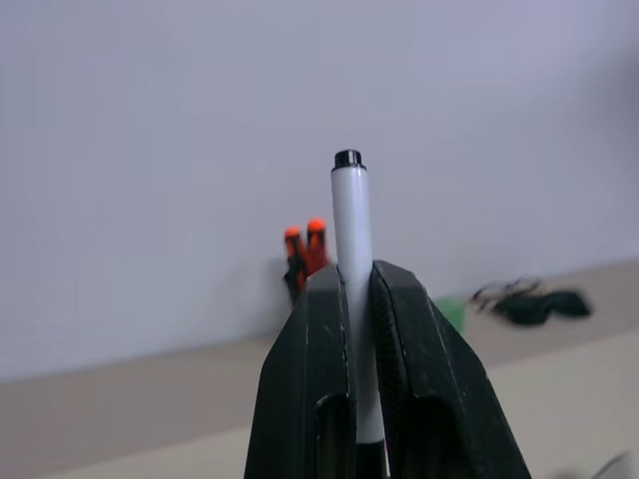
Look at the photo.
<question>What depth does the camera see the spot at pixel column 317, row 332 at? Use a full sentence.</question>
<answer>Looking through the camera, the spot at pixel column 317, row 332 is about 6.8 centimetres away.</answer>
<question>How far into the scene is the spot at pixel column 413, row 281, counting from the camera? Use a full sentence.</question>
<answer>The range from the camera to the spot at pixel column 413, row 281 is 8.0 centimetres.</answer>
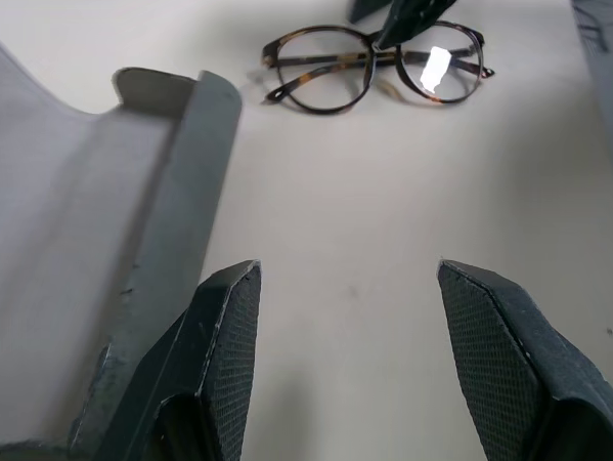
<question>What depth does the camera see the spot at pixel column 179, row 323 at? Use a full sentence.</question>
<answer>Looking through the camera, the spot at pixel column 179, row 323 is about 7.1 centimetres away.</answer>
<question>How far into the scene is the spot at pixel column 562, row 26, counting from the camera? Use a full sentence.</question>
<answer>The range from the camera to the spot at pixel column 562, row 26 is 27.6 centimetres.</answer>
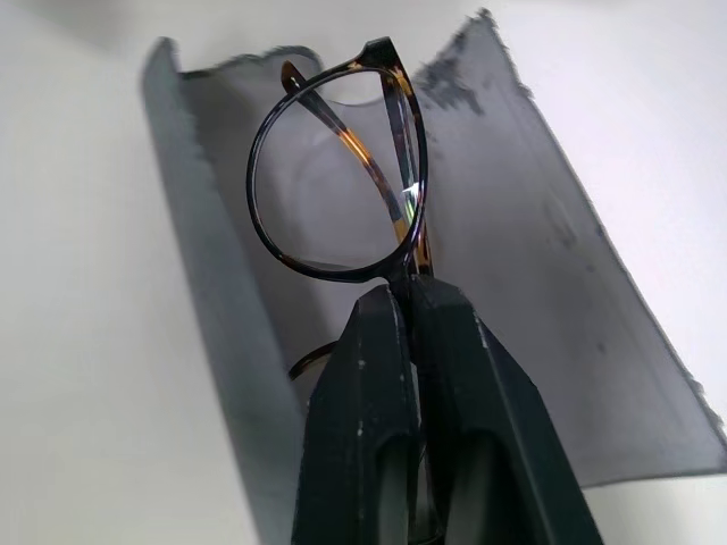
<question>What depth does the camera see the spot at pixel column 391, row 262 at? Use a full sentence.</question>
<answer>Looking through the camera, the spot at pixel column 391, row 262 is about 10.4 centimetres away.</answer>
<question>How far into the scene is the spot at pixel column 420, row 144, counting from the camera? Use a full sentence.</question>
<answer>The range from the camera to the spot at pixel column 420, row 144 is 10.9 centimetres.</answer>
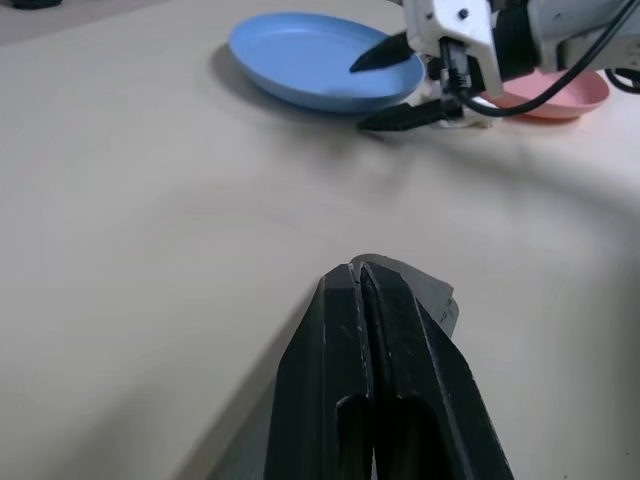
<question>What depth does the camera see the spot at pixel column 579, row 54 at? Use a full sentence.</question>
<answer>Looking through the camera, the spot at pixel column 579, row 54 is about 24.8 centimetres away.</answer>
<question>How far into the scene is the spot at pixel column 543, row 190, counting from the camera? Use a full sentence.</question>
<answer>The range from the camera to the spot at pixel column 543, row 190 is 31.4 centimetres.</answer>
